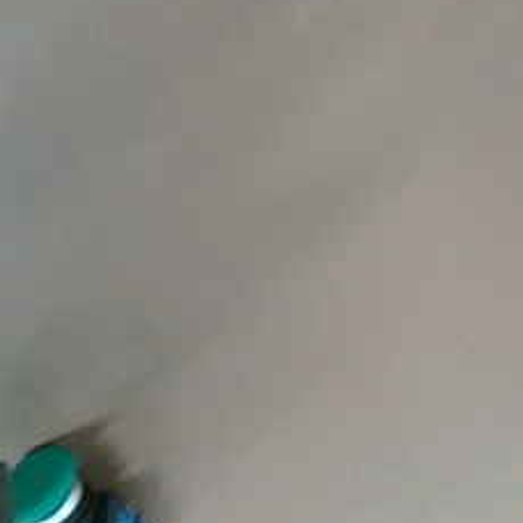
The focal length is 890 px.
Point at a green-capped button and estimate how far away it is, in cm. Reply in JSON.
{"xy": [44, 475], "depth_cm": 39.5}
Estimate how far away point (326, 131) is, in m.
0.355
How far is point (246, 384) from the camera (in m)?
0.408
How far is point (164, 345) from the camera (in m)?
0.392
